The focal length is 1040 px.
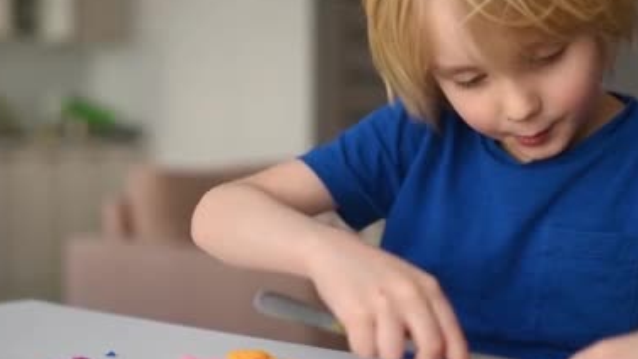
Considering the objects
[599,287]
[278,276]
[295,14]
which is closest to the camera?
[599,287]

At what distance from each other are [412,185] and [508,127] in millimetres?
182

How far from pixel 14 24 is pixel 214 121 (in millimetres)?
1082

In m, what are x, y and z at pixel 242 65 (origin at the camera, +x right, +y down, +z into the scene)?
(-0.38, -0.57, 5.24)

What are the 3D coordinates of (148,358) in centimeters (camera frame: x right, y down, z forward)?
(-11, 11, 68)

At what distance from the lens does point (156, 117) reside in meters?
5.69

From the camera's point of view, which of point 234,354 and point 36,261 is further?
point 36,261

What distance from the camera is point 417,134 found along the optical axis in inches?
36.8

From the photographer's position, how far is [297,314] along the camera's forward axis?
2.15 ft

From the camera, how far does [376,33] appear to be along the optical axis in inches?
31.0

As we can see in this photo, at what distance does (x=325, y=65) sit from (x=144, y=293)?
286 cm

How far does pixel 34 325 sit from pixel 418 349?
35 centimetres

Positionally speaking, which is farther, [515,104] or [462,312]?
[462,312]

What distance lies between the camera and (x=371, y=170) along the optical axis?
36.5 inches

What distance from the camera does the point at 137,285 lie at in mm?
2371

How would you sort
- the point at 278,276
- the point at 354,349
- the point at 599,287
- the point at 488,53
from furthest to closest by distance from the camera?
the point at 278,276 > the point at 599,287 > the point at 488,53 > the point at 354,349

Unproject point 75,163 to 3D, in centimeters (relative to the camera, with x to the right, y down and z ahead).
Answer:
(-120, -8, 521)

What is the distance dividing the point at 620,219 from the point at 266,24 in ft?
14.4

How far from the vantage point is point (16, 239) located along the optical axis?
504 cm

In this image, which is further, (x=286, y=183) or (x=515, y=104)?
(x=286, y=183)

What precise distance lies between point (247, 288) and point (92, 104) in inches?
160

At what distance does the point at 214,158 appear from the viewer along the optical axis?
5401 mm

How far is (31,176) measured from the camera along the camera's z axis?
504 cm
